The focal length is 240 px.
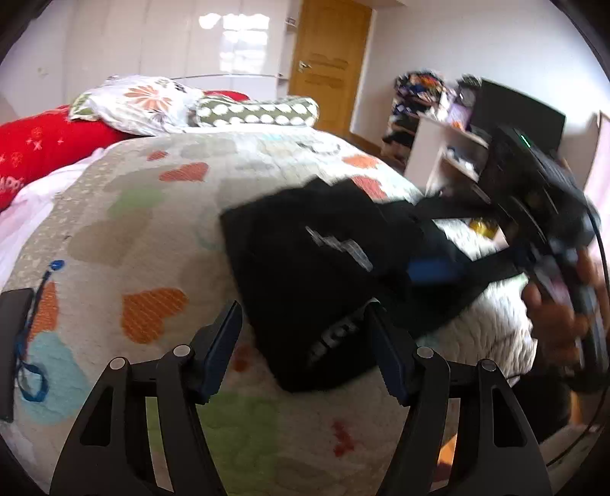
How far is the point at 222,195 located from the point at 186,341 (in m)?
0.21

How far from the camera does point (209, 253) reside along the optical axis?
214 millimetres

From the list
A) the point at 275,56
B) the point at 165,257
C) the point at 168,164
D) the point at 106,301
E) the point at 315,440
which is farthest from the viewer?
the point at 275,56

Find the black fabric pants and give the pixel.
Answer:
[305,267]

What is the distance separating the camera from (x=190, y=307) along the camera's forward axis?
0.534 ft

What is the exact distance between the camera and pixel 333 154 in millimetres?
499

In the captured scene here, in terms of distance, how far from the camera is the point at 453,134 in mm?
1251

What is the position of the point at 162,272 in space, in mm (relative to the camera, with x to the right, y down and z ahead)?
(-126, 21, 185)

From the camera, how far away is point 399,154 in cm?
212.2

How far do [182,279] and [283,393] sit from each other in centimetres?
12.5

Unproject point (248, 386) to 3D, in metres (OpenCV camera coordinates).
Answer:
(-0.034, 0.086, 0.126)

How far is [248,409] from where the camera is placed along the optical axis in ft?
0.38

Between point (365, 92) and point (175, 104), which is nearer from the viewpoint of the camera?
point (175, 104)

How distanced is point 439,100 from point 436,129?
45.0 cm

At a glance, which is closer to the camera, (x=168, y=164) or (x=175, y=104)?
(x=168, y=164)

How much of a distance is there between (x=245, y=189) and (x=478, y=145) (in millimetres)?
1917

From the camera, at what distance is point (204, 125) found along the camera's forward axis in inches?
24.27

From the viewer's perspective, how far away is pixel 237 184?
335mm
